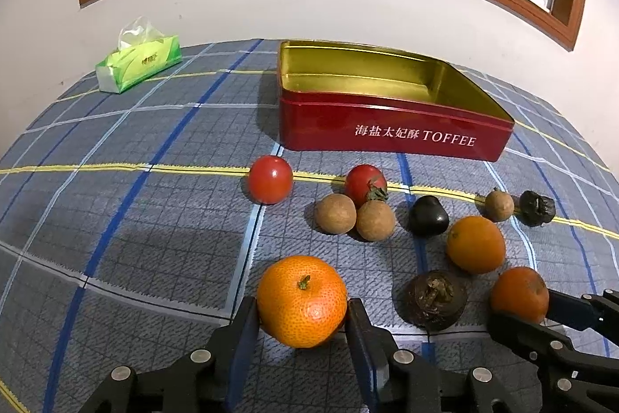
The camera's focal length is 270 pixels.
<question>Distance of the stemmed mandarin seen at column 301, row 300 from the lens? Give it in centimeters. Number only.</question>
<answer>10.3</answer>
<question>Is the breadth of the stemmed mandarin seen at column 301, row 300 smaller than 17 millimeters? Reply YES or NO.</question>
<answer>NO</answer>
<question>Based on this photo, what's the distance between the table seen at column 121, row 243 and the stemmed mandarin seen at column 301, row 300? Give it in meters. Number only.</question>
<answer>0.132</answer>
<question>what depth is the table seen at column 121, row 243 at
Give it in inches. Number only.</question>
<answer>6.1</answer>
